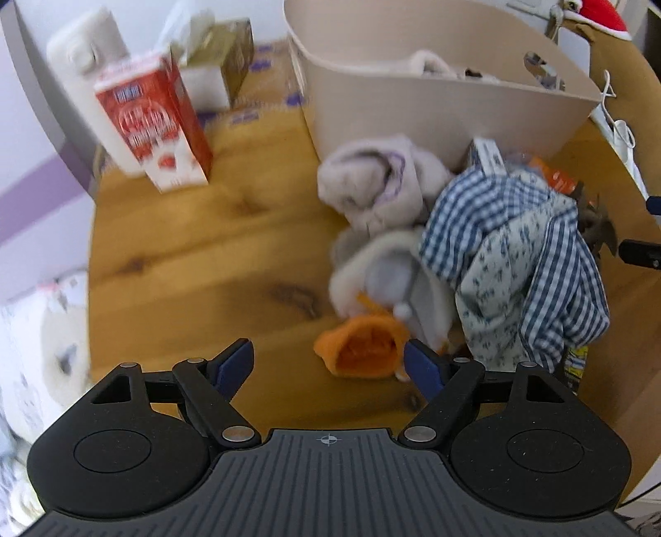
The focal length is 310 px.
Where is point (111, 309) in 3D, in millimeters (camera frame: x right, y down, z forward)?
(-196, 32, 224)

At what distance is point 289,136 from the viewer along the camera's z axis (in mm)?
288

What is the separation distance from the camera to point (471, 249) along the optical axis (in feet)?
0.502

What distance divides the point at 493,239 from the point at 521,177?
0.075 meters

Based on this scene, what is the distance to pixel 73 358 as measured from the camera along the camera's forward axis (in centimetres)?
40.3

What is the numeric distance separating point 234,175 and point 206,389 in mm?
237

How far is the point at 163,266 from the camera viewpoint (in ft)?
0.783

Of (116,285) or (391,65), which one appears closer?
(116,285)

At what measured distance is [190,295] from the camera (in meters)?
0.229

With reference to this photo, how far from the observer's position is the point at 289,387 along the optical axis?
0.667ft

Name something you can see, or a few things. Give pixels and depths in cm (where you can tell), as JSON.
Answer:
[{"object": "white bottle", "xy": [83, 46]}, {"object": "blue checked cloth", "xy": [517, 252], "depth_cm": 13.8}, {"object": "beige fluffy sock", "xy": [372, 190], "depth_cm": 20.5}, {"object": "gold tissue box", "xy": [223, 62], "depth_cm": 25.2}]

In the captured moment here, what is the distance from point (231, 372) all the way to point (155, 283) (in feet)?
0.555

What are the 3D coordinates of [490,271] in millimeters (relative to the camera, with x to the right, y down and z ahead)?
(81, -1, 141)

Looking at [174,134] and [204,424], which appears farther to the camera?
[174,134]

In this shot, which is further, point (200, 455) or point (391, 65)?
point (391, 65)

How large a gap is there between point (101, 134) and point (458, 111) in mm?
300

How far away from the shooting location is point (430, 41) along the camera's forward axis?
0.293 m

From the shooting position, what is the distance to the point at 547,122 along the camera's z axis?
18.9 centimetres
